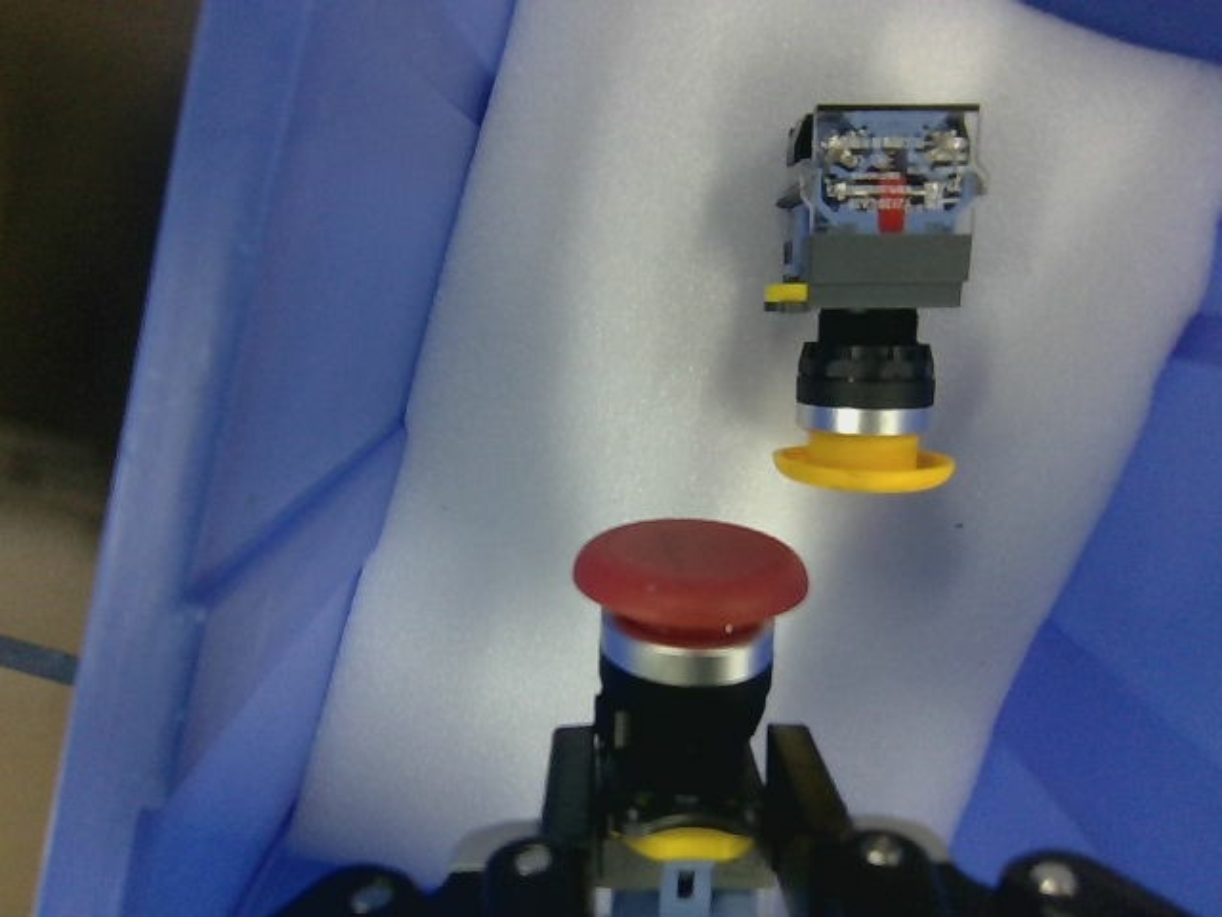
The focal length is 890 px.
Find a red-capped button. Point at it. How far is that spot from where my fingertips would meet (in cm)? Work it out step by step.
Where the fingertips would meet: at (680, 778), depth ≈ 16.0 cm
Red-capped button: at (694, 581), depth ≈ 14.0 cm
Forward = object depth - fingertip depth = 14.0 - 16.0 = -2.0 cm
Right of the fingertips ≈ 0.1 cm
Down from the fingertips ≈ -3.8 cm
Straight-line distance = √(forward² + right² + down²) = √((-2.0)² + 0.1² + (-3.8)²) = 4.3 cm
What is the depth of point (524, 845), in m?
0.115
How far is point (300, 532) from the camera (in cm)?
15.3
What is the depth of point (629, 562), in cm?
14.6
